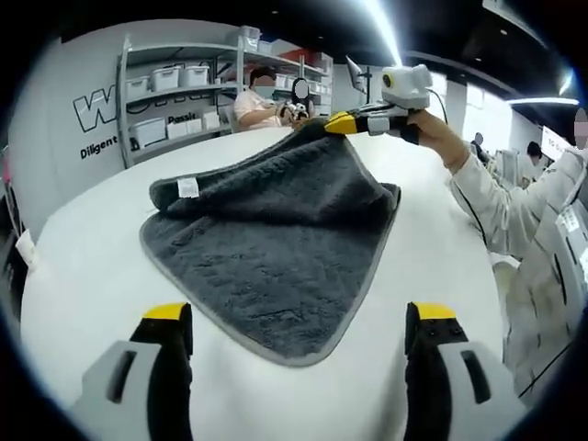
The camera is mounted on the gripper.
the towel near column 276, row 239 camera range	0.231m
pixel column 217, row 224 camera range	0.254m
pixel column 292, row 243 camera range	0.226m
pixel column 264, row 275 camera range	0.184m
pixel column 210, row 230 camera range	0.243m
